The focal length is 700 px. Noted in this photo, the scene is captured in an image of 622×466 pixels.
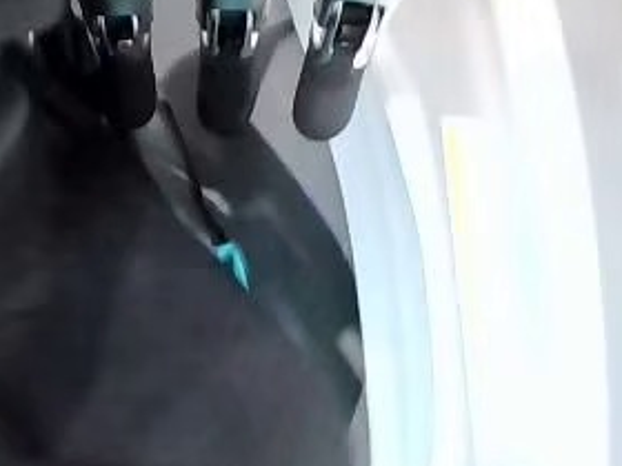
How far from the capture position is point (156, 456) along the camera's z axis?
0.151m

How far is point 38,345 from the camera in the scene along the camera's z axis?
0.147 meters

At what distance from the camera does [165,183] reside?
0.188 m

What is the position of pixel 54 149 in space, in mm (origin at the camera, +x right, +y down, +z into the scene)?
(-62, -21, 165)

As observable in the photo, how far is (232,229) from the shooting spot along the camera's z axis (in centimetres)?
20.2

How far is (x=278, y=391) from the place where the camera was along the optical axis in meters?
0.168

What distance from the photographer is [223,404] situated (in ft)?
0.533

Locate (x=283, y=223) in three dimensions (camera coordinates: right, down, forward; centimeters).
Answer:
(-0.8, -0.3, 21.2)

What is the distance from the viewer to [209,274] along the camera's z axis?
0.174 metres

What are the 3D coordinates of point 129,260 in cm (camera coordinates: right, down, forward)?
(-4.3, 0.6, 16.4)

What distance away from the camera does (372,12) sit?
0.464 ft

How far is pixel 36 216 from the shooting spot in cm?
15.7
